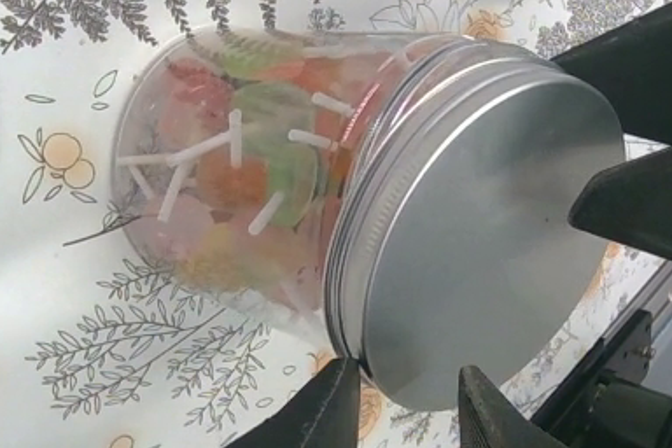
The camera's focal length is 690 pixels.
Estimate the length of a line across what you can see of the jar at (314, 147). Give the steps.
True size ≈ 13.4 cm
Endpoints: (154, 61), (583, 291)
Size in the image = √((583 − 154)² + (291 − 61)²) = 487 px
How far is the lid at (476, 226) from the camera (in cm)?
14.6
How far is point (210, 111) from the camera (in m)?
0.168
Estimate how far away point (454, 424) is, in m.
0.374
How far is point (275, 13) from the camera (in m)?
0.220
